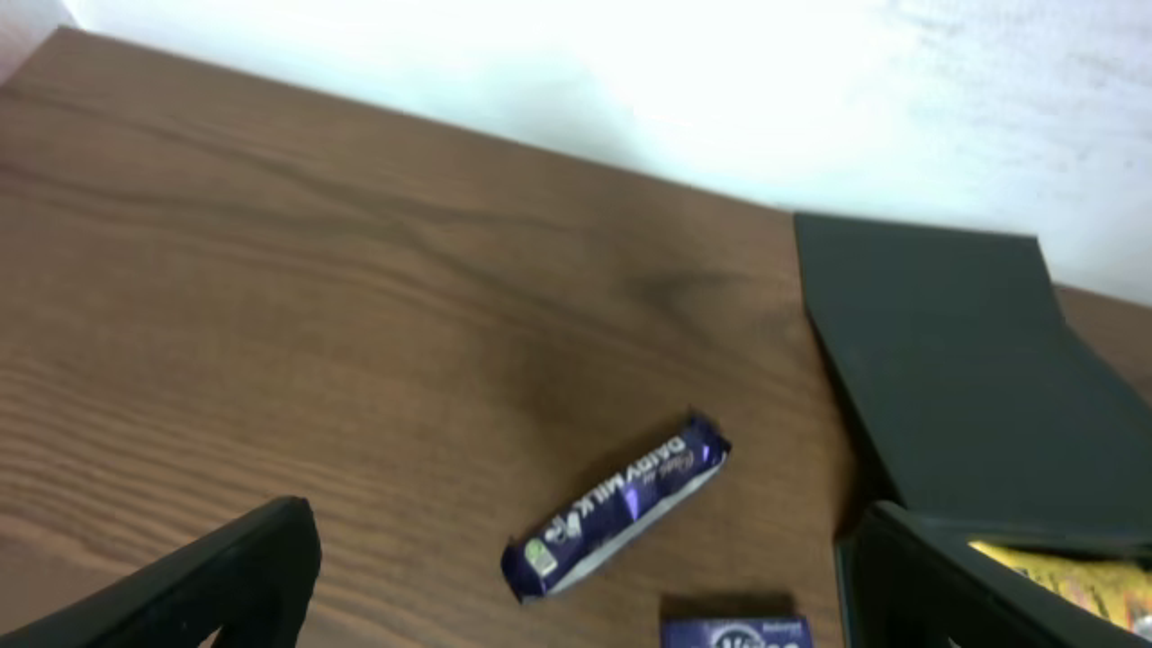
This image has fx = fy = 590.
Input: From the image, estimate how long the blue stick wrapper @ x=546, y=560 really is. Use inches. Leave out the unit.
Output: 5.7
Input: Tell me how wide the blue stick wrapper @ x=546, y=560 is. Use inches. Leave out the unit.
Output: 1.4
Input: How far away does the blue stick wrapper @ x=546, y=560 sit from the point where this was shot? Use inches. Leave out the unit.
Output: 12.0
